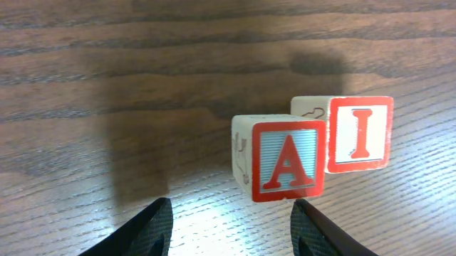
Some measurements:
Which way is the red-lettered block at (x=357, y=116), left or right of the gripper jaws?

Right

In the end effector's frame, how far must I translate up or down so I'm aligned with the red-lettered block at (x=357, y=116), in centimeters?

Up 3.7 cm

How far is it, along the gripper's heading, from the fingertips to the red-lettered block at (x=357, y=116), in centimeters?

1.2 cm

